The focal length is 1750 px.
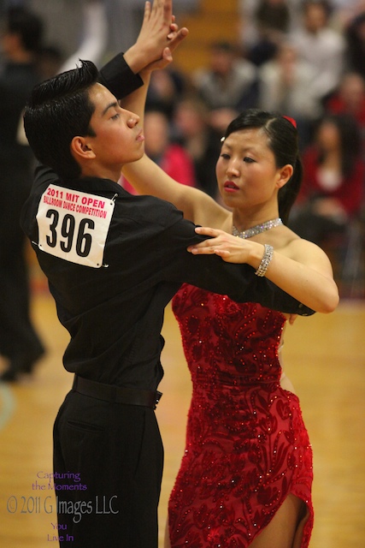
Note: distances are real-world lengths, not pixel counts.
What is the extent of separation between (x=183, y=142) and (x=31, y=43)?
7.14 meters

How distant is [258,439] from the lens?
5.50 m

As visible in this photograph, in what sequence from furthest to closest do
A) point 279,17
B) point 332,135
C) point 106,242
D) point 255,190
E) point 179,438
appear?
point 279,17 > point 332,135 > point 179,438 > point 255,190 > point 106,242

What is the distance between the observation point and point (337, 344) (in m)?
14.3

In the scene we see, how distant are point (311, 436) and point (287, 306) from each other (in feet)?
17.1

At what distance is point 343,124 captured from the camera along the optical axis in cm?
1680

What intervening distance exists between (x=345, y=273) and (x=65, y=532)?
13.3 meters

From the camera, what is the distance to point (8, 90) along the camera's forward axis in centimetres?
1152

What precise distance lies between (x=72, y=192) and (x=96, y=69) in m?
0.40

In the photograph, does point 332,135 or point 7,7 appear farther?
point 7,7

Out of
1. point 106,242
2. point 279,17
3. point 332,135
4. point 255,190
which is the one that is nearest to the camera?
point 106,242

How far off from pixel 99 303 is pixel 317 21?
1579 centimetres

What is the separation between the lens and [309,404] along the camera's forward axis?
11.1 m

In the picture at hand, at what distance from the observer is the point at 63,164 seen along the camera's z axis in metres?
4.84

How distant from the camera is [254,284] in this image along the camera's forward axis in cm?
475

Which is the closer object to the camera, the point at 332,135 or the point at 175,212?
the point at 175,212

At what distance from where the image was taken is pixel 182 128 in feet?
63.3

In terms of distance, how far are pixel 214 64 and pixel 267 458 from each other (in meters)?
14.8

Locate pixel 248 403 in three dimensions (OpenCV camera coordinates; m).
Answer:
(0.21, 0.41, 5.54)

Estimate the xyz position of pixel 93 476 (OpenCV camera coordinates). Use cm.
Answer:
(-24, 55, 477)

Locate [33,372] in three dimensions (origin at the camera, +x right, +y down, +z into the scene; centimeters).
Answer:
(-105, 69, 1236)

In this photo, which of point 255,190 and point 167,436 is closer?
point 255,190

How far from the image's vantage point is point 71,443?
4.82m
